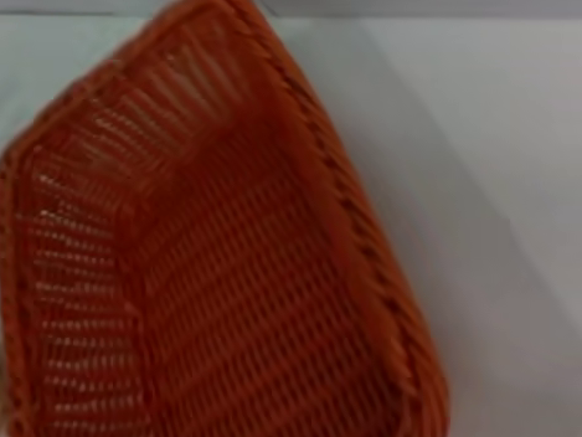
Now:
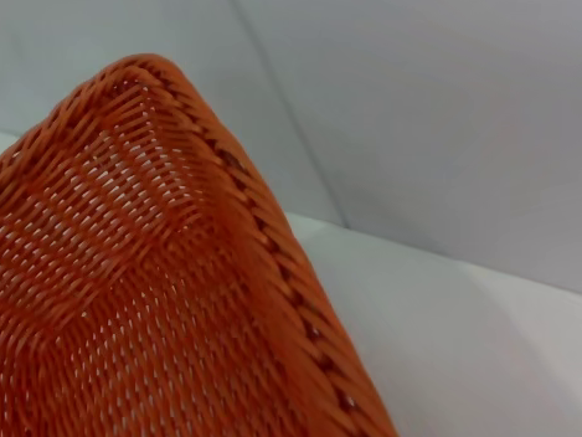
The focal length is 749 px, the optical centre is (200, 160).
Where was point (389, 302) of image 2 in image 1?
[320, 71]
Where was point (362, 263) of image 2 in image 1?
[295, 45]
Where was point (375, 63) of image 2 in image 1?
out of view
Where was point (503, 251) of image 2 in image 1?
[400, 2]
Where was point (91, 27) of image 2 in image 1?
out of view
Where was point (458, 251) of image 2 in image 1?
[368, 12]
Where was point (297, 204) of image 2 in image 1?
hidden
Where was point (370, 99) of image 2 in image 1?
out of view
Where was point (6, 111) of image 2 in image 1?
out of view
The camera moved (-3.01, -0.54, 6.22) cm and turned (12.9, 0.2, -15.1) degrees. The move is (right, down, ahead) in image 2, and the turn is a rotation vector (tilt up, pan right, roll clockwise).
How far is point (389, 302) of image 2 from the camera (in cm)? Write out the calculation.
In image 1: (320, 71)
Lens distortion: small
Corrected for the turn = (320, 71) rotated by (-12.9, -0.2, 15.1) degrees = (315, 273)
Shift in x = 315 - 389 = -74 px
Pixels from centre = 315 - 200 = 115 px
Depth = (focal length · move right - pixels from centre · move ahead) / shift = (749 · (-3.01) - 115 · 6.22) / (-74) = (-2254.49 - 715.3) / (-74) = -2969.79 / (-74) = 40.1 cm
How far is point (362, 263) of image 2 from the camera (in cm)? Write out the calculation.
In image 1: (295, 45)
Lens distortion: small
Corrected for the turn = (295, 45) rotated by (-12.9, -0.2, 15.1) degrees = (296, 241)
Shift in x = 296 - 362 = -66 px
Pixels from centre = 296 - 200 = 96 px
Depth = (focal length · move right - pixels from centre · move ahead) / shift = (749 · (-3.01) - 96 · 6.22) / (-66) = (-2254.49 - 597.12) / (-66) = -2851.61 / (-66) = 43.2 cm
